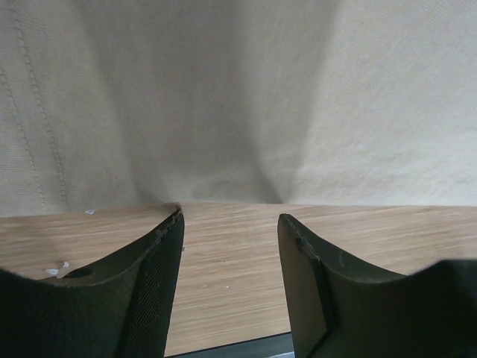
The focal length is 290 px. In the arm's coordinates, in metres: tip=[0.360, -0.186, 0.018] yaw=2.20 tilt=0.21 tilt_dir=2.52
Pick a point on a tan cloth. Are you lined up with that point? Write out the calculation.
Tan cloth: at (146, 101)
Where the gripper would land: (230, 208)
Gap right in the image ≈ -0.028 m
Gap up in the image ≈ 0.069 m
Image right, in the arm's axes = (cos(yaw), sin(yaw)) = (cos(2.20), sin(2.20)) = (-0.589, 0.808)
Image up, in the arm's axes = (-sin(yaw), cos(yaw)) = (-0.808, -0.589)
Move = gap right · image right + gap up · image up = -0.028 · (-0.589, 0.808) + 0.069 · (-0.808, -0.589) = (-0.039, -0.063) m
Target = tip + move = (0.360, -0.186) + (-0.039, -0.063) = (0.321, -0.249) m
Length of the move = √((-0.039)² + (-0.063)²) = 0.074 m
Lined up (within 0.02 m)? 0.074 ≥ 0.02, so no
